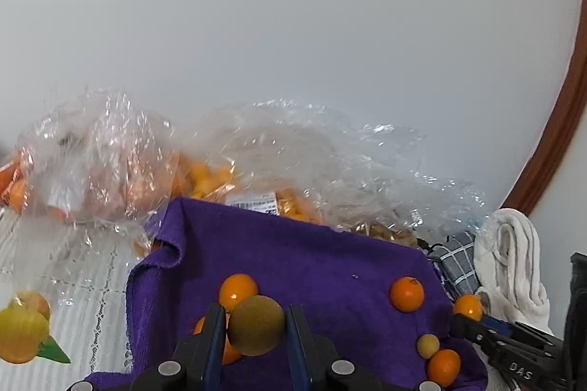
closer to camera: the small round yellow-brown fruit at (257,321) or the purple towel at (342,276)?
small round yellow-brown fruit
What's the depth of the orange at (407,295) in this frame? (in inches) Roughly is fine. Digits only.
11
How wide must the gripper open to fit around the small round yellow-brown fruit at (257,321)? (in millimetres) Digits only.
25
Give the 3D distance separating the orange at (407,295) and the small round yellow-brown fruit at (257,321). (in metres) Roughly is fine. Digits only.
0.25
